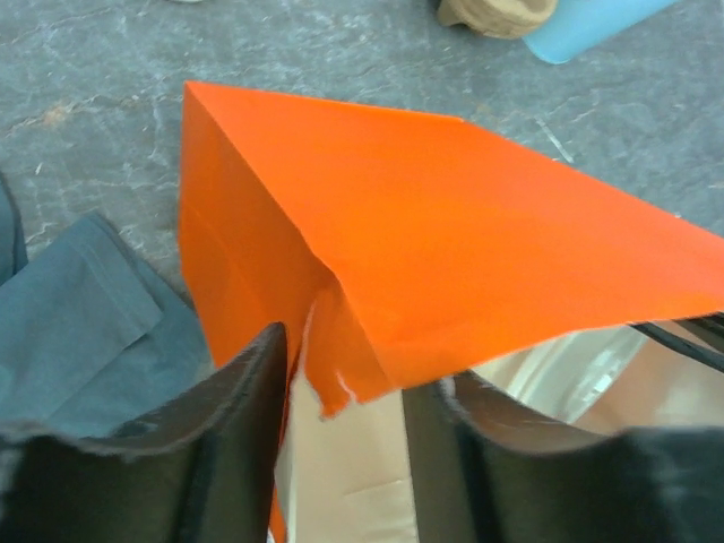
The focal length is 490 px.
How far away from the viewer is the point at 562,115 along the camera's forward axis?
53.9 cm

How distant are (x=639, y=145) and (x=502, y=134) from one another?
0.227 m

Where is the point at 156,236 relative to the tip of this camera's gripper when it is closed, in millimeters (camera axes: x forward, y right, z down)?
(183, -135, -43)

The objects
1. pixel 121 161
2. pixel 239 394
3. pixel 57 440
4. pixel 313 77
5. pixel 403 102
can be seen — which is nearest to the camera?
pixel 57 440

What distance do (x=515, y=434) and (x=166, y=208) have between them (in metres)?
0.316

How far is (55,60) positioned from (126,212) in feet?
0.348

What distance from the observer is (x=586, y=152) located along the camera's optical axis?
0.554 metres

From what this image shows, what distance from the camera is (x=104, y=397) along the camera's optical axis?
0.960 feet

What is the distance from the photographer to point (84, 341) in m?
0.287

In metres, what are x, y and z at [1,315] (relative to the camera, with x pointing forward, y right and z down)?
(0.256, -0.195, 0.024)

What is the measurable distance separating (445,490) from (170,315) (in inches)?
11.23

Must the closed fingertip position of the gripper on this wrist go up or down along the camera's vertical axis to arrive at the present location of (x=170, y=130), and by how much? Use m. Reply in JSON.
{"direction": "up", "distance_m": 0.118}

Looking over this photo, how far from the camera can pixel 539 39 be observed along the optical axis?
1.665 feet

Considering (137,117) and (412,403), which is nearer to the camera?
(412,403)

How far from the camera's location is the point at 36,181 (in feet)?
0.983

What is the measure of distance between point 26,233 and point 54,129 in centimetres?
7.0

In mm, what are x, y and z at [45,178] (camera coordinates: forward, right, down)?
(302, -200, -59)

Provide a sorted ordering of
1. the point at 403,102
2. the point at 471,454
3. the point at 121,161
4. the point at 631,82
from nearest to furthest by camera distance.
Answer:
the point at 471,454 → the point at 121,161 → the point at 403,102 → the point at 631,82

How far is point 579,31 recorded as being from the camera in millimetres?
482

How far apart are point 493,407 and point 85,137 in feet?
1.071

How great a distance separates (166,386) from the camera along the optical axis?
318 millimetres

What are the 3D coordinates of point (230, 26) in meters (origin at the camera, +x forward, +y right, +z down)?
(0.367, -0.100, -0.186)

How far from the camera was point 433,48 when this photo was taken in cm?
45.9

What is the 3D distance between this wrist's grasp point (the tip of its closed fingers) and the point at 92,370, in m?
0.211

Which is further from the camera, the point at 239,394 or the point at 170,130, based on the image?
the point at 170,130

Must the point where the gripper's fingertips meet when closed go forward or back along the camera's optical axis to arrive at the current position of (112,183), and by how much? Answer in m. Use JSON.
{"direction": "forward", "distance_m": 0.171}
